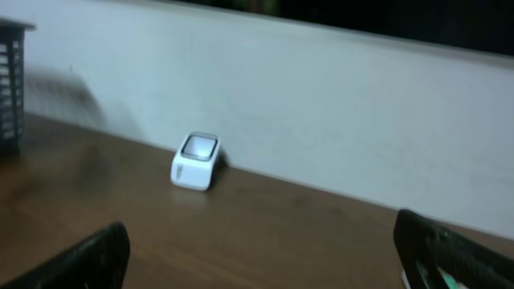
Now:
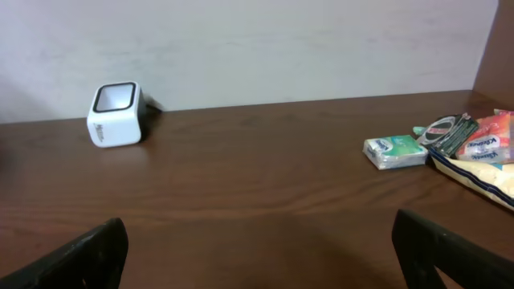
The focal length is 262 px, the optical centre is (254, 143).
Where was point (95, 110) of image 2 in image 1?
[182, 152]
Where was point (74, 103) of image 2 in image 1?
[163, 135]
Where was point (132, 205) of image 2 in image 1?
[188, 251]
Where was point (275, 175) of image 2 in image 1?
[313, 270]
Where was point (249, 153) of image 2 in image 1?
[294, 238]
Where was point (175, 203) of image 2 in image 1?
[223, 264]
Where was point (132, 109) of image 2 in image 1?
[210, 163]
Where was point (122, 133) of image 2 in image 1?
[195, 179]
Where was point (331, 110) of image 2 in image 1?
[378, 218]
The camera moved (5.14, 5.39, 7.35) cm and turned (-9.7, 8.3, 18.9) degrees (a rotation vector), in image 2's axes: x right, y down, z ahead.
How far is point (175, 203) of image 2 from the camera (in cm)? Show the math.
In image 1: (223, 264)
Lens distortion: small
With the camera's turn undone = (223, 264) rotated by (9.7, -8.3, -18.9) degrees = (220, 225)
Parallax in x = 220 - 175 = 45 px
Pixels from centre = 220 - 254 = -34 px
Depth = (focal length * move right - pixels from centre * move ahead) / parallax = (262 * 5.14 - (-34) * 7.35) / 45 = (1346.68 - (-249.9)) / 45 = 1596.58 / 45 = 35.5 cm
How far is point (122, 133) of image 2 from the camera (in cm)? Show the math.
In image 1: (195, 179)
Lens distortion: small
With the camera's turn undone = (195, 179) rotated by (9.7, -8.3, -18.9) degrees = (164, 160)
Parallax in x = 164 - 122 = 42 px
Pixels from centre = 164 - 254 = -90 px
Depth = (focal length * move right - pixels from centre * move ahead) / parallax = (262 * 5.14 - (-90) * 7.35) / 42 = (1346.68 - (-661.5)) / 42 = 2008.18 / 42 = 47.8 cm
